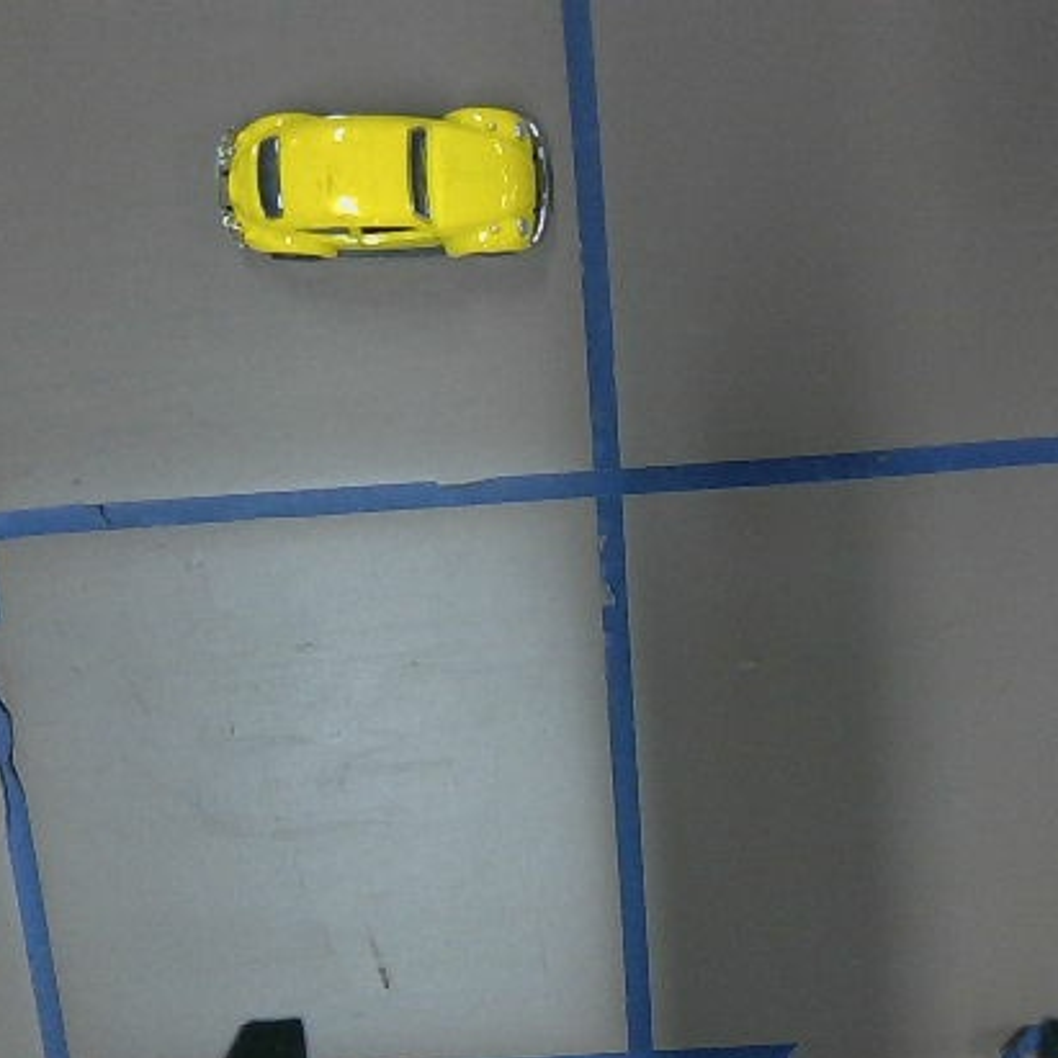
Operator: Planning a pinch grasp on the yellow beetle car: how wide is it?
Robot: Around 1.7 in
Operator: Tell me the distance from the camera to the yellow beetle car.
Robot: Around 15.7 in
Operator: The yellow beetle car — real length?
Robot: Around 4.5 in
